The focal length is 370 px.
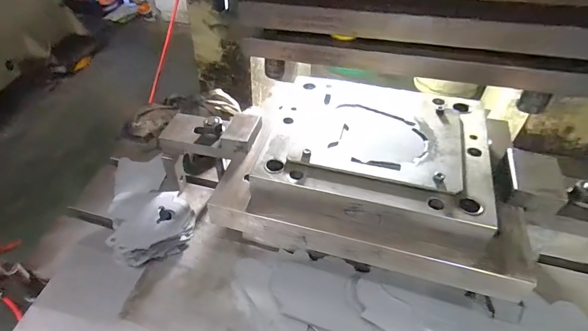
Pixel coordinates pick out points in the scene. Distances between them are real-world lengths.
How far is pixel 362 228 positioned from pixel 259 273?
0.610 ft

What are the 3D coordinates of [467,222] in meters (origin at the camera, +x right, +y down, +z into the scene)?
(0.210, 0.073, 0.488)

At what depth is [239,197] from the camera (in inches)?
22.36

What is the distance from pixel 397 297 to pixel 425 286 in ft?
0.174

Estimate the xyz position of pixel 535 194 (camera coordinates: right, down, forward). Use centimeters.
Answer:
(32.4, 4.2, 55.3)

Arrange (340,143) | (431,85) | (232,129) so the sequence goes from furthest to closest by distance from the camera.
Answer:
1. (431,85)
2. (232,129)
3. (340,143)

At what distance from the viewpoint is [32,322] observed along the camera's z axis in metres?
0.533

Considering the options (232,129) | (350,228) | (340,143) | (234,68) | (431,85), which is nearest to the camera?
(350,228)

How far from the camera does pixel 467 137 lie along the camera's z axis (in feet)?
2.000

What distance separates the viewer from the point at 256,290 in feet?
1.880

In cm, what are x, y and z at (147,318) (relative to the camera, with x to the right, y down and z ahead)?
(-24.0, 25.0, 56.3)

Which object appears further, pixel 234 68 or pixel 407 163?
pixel 234 68

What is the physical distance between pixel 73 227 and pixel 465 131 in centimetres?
75.6

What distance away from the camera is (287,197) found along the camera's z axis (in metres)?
0.521

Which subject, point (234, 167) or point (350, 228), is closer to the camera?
point (350, 228)

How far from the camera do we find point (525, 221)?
558mm

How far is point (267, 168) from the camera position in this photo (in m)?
0.540

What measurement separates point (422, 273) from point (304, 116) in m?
0.301

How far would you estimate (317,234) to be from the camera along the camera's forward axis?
0.535m

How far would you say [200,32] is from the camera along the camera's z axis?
89.8 centimetres

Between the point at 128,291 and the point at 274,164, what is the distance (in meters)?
0.335

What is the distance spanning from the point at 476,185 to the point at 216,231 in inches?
17.20

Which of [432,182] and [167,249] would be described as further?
[167,249]
